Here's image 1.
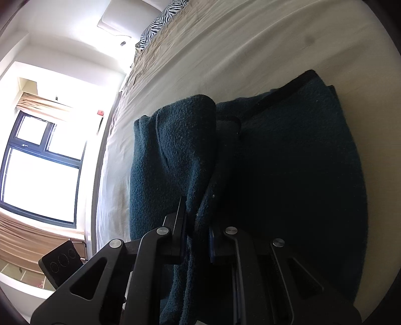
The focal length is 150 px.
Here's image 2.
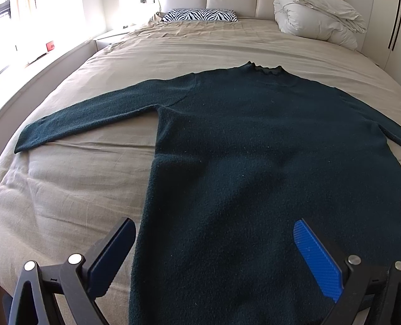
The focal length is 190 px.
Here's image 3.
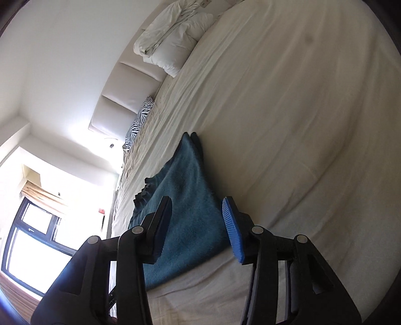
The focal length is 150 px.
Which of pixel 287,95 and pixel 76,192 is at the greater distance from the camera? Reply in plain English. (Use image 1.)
Pixel 76,192, I'd say.
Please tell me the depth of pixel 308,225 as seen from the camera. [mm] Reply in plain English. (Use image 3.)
About 101 mm.
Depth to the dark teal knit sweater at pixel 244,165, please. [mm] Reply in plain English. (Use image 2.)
Roughly 253 mm.
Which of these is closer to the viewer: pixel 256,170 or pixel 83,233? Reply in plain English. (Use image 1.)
Pretty sure it's pixel 256,170.
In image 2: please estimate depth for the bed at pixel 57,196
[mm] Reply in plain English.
221 mm.
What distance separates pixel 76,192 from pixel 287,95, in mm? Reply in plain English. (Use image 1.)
It comes to 2715 mm.
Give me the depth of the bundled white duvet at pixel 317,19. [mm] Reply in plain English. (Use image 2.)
It's roughly 822 mm from the lens.
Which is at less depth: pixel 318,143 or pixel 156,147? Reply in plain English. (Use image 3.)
It looks like pixel 318,143 is nearer.
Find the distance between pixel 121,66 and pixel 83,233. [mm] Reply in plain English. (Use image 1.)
approx 2692 mm
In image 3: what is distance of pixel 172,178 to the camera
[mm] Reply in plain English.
About 317 mm from the camera.
